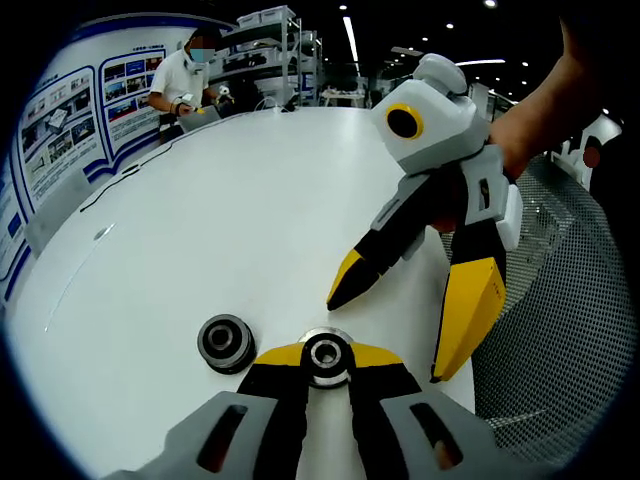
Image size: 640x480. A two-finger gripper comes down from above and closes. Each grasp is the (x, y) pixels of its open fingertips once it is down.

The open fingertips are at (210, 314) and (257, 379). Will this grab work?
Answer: Yes

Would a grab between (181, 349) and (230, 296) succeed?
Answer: No

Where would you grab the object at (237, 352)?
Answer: [[201, 375], [257, 317]]

